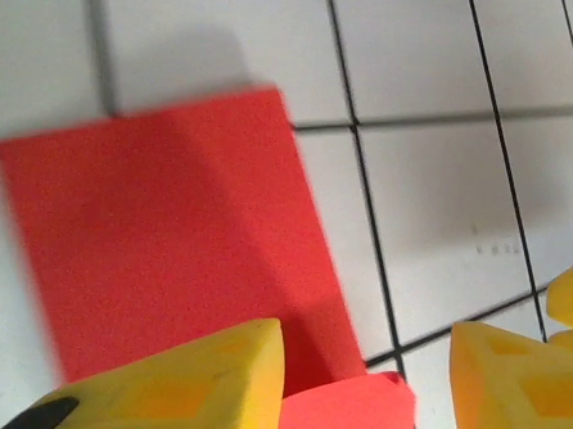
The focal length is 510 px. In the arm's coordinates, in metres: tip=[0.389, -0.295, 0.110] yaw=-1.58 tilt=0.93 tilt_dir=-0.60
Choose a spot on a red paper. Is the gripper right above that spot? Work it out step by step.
Red paper: at (170, 225)
Where the gripper would land: (188, 323)
Gap right in the picture ~ -0.008 m
Gap up in the picture ~ 0.032 m
Picture right, in the arm's axes = (cos(yaw), sin(yaw)) = (cos(-1.58), sin(-1.58)) = (-0.009, -1.000)
Picture up, in the arm's axes = (-sin(yaw), cos(yaw)) = (1.000, -0.009)
Move = gap right * picture right + gap up * picture up = -0.008 * (-0.009, -1.000) + 0.032 * (1.000, -0.009) = (0.032, 0.008) m
New position = tip + move = (0.389, -0.295) + (0.032, 0.008) = (0.421, -0.287) m
Distance to move = sqrt(0.032**2 + 0.008**2) = 0.033 m
Lined up (within 0.02 m)? 0.033 >= 0.02, so no
